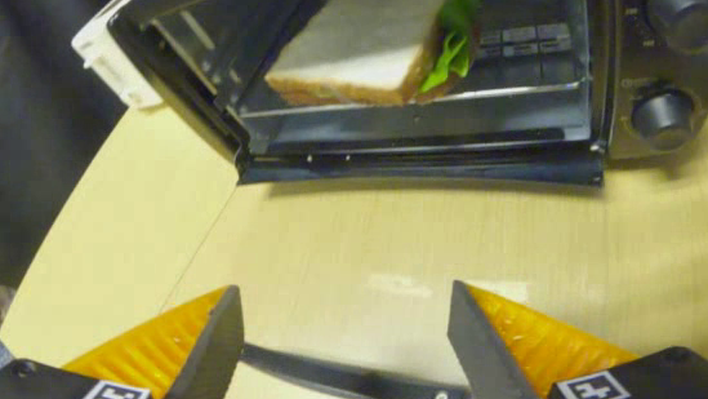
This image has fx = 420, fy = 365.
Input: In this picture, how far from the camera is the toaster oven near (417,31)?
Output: 20.3 cm, roughly.
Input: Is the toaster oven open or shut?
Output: The toaster oven is open.
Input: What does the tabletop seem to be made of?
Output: It seems to be made of light-coloured wood or a wood-look laminate.
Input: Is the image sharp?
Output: No, the image looks rather soft and slightly blurry.
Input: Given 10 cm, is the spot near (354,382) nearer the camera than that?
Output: nope
